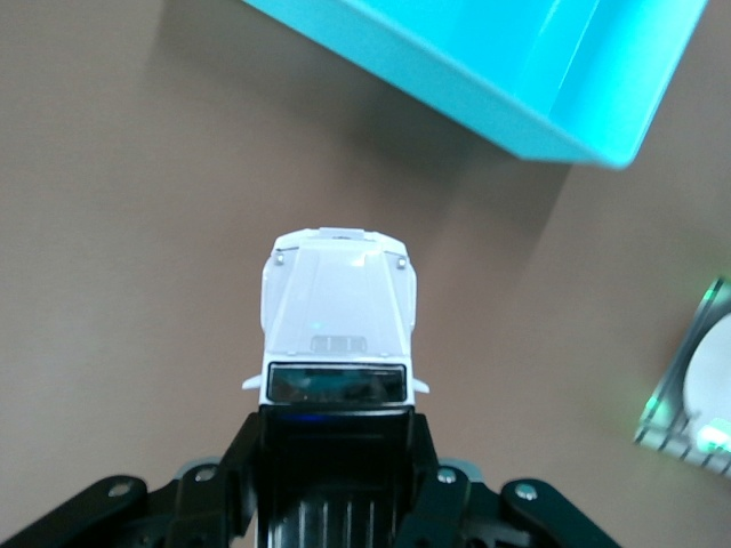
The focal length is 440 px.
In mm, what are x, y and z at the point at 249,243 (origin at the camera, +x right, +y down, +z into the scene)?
(-88, -24, 329)

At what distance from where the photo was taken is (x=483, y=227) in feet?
1.25

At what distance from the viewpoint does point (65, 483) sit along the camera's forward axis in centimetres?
32.6

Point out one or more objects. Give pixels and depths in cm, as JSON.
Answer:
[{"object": "bin", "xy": [536, 80], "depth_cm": 36.7}, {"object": "jeep", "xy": [336, 314], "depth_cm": 13.4}]

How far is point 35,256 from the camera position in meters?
0.29

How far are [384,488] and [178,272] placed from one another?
9.82 inches

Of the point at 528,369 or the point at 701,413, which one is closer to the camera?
the point at 528,369

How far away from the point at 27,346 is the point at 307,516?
28.3 cm

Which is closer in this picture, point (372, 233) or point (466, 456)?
point (372, 233)

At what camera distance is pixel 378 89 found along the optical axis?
0.33 m

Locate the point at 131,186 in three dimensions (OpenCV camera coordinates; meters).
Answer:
(-0.162, -0.061, 0.301)

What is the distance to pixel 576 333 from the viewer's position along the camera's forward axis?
0.43m

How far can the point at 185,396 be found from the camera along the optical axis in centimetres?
33.8

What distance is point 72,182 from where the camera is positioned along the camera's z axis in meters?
0.29

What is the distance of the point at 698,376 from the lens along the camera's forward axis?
1.514 feet

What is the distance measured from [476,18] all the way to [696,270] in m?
0.34

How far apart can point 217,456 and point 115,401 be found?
0.292ft

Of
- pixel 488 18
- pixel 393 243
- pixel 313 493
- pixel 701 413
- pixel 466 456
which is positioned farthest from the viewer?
pixel 701 413
